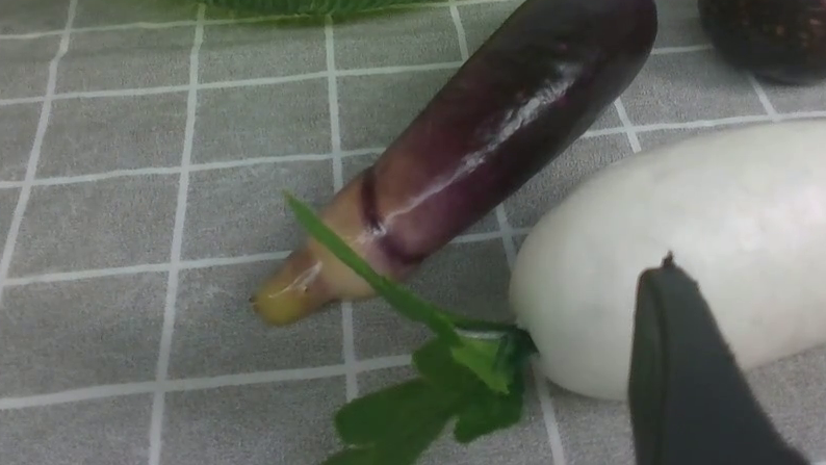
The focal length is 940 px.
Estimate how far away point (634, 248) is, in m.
0.211
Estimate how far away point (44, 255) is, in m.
0.279
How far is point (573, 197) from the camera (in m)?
0.231
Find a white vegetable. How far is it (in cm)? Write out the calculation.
Pixel: (767, 200)
Opposite edges: (718, 131), (788, 355)
Apparent span = √((788 − 718)² + (355 − 131)²) = 235 px
Real span ≈ 5.5 cm
Distance = focal length × real span / apparent span = 940 × 5.5 / 235 = 22.0 cm
